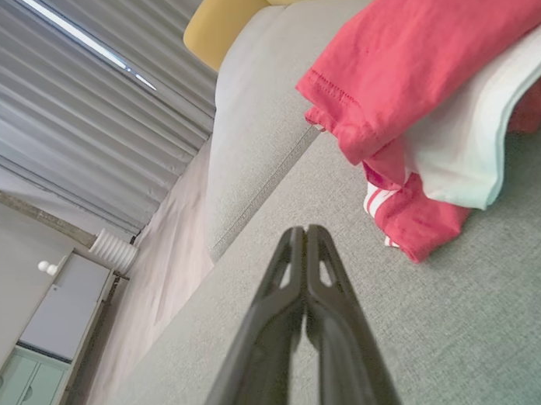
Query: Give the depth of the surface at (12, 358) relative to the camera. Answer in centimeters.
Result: 214 centimeters
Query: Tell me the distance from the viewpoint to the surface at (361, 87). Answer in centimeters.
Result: 21 centimeters
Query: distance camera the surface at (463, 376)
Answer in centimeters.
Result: 14 centimeters
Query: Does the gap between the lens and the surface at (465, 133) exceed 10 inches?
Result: no
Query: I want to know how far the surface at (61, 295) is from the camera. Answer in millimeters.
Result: 2630 millimeters
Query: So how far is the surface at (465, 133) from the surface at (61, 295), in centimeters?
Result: 295 centimeters
